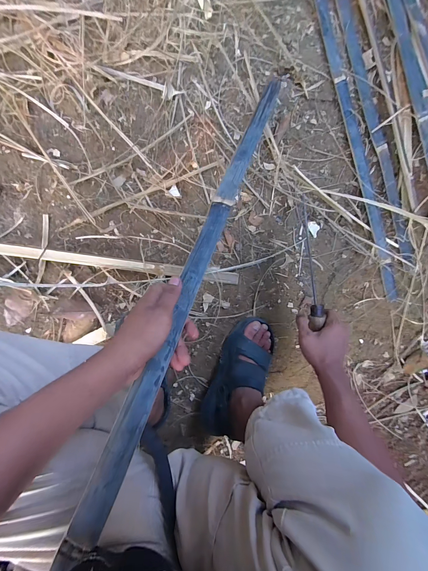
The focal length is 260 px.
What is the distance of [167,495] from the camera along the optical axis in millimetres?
357

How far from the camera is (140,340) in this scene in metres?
0.264

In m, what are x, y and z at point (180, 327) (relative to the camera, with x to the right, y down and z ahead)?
(-0.043, 0.054, 0.330)

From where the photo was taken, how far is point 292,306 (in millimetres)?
632

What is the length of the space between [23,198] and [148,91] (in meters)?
0.354

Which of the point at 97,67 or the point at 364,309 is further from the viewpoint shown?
the point at 364,309

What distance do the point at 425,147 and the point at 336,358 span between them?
57.1 centimetres

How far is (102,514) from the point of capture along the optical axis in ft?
0.832

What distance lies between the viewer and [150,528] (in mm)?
322

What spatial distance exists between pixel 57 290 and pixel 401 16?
0.994m

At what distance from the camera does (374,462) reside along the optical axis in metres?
0.362

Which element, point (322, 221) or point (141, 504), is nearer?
point (141, 504)

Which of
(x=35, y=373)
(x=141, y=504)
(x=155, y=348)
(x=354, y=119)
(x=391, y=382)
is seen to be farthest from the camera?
(x=391, y=382)

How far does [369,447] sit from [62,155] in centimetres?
76.6

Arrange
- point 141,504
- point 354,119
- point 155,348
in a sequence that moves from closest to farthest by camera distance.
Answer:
1. point 155,348
2. point 141,504
3. point 354,119

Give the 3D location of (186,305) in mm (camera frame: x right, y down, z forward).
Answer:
(-37, 27, 342)

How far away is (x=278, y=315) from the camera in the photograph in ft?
2.069

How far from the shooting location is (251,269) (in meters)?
0.608

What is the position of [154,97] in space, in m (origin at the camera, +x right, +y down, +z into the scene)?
(-0.130, -0.409, 0.565)

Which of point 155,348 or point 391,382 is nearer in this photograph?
point 155,348

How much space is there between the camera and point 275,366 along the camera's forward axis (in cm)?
64.4

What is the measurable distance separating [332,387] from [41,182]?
0.692 meters

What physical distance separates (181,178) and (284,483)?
0.555 meters
